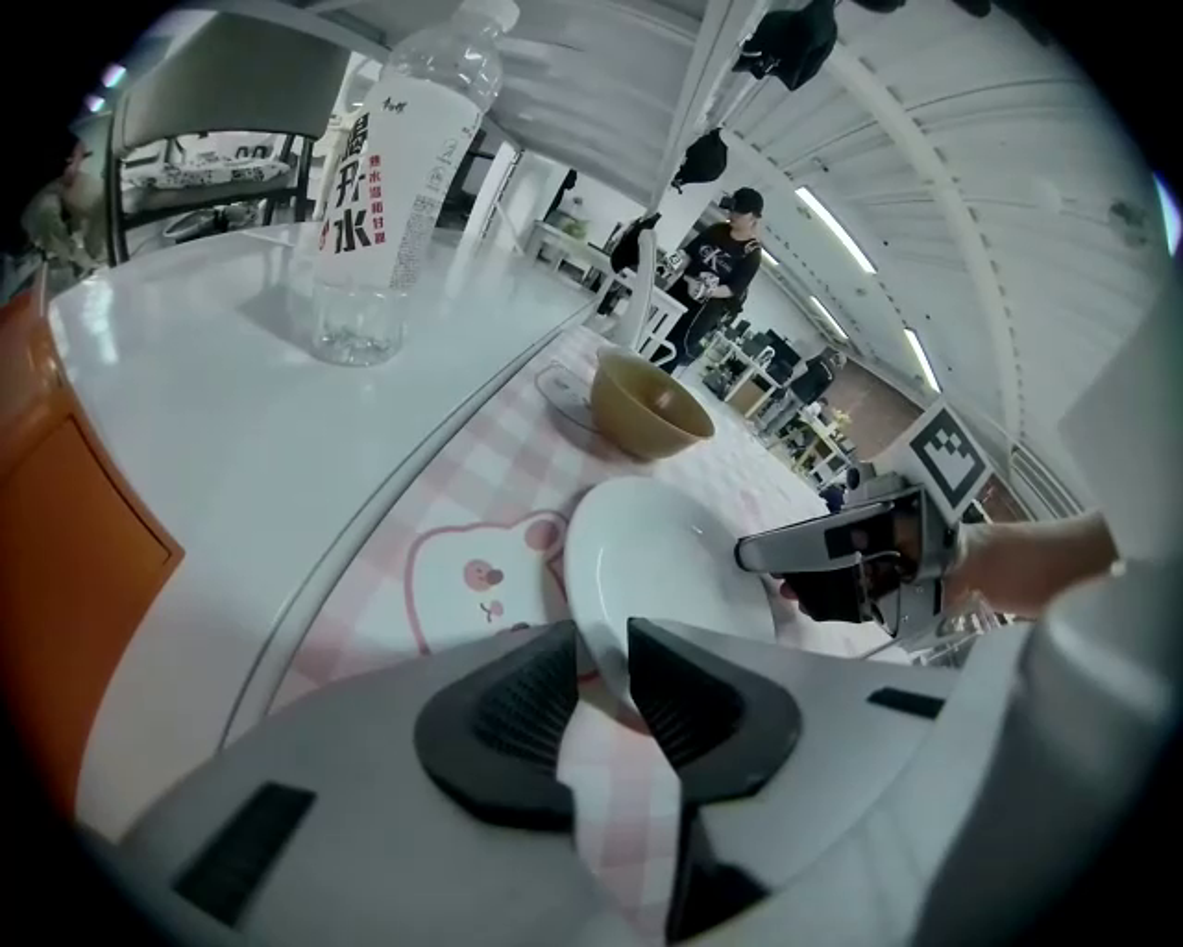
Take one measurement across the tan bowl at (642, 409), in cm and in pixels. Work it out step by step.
Real size ~ 8.4 cm
Edge pixels: (595, 376), (691, 445)
Size in pixels = sqrt((691 - 595)**2 + (445 - 376)**2) = 118 px
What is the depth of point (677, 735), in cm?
7.1
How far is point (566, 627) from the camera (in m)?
0.098
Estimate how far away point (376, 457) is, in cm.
10.9
